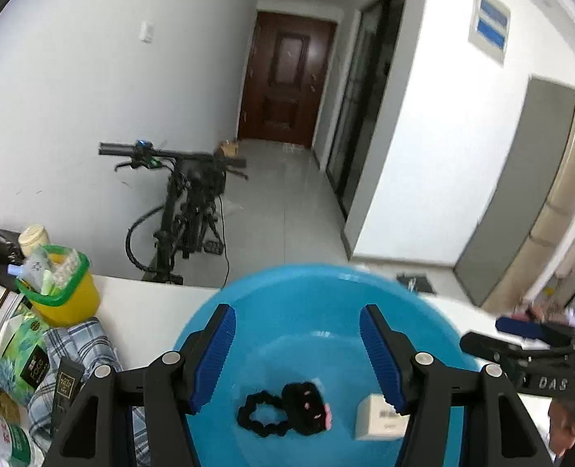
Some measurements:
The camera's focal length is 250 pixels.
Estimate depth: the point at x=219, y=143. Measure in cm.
274.6
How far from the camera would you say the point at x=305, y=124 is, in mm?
3714
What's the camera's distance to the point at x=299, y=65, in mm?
3163
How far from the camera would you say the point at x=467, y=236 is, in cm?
160.3
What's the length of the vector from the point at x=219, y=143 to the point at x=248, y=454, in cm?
296.1
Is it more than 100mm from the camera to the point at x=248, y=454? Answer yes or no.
yes
